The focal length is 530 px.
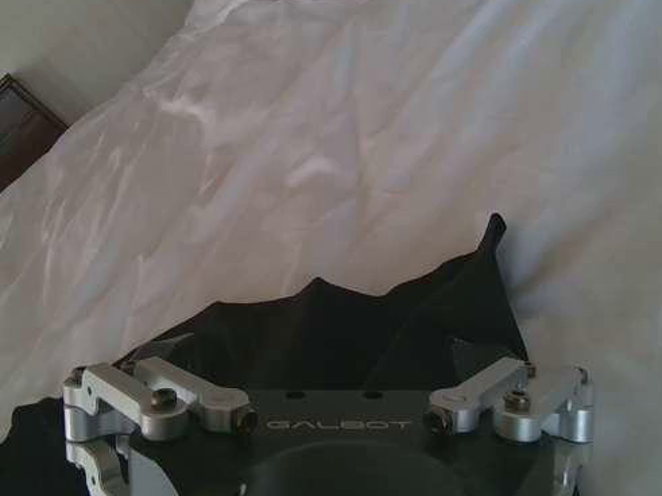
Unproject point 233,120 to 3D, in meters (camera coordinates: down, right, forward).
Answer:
(-0.139, -0.106, 0.562)

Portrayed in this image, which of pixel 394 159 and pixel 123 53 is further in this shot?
pixel 123 53

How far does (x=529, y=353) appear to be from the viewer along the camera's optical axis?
7.93 inches

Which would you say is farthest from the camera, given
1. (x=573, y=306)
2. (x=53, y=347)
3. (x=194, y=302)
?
(x=53, y=347)

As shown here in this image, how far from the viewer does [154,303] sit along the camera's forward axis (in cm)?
39.6

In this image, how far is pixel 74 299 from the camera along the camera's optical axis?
492 mm

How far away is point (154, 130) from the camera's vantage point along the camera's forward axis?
0.772 m

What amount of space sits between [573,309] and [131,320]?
315 millimetres

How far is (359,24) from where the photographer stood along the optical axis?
46.5cm

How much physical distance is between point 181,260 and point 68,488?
17.5 cm

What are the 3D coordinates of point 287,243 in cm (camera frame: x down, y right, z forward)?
(-0.3, -2.9, 34.7)

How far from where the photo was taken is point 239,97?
585mm

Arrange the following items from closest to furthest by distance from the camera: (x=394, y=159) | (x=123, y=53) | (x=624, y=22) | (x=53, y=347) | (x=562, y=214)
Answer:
(x=562, y=214)
(x=624, y=22)
(x=394, y=159)
(x=53, y=347)
(x=123, y=53)

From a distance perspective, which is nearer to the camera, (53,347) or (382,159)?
(382,159)

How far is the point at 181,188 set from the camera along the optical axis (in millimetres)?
544

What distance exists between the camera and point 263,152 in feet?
1.455

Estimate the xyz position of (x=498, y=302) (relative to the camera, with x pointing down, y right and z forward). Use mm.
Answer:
(21, 65, 213)

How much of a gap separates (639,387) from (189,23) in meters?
1.461

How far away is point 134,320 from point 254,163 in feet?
0.522

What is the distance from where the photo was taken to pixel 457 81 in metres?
0.334

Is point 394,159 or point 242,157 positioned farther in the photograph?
point 242,157

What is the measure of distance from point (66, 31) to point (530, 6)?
3.319 m

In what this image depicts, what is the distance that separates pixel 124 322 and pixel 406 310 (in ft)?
0.816
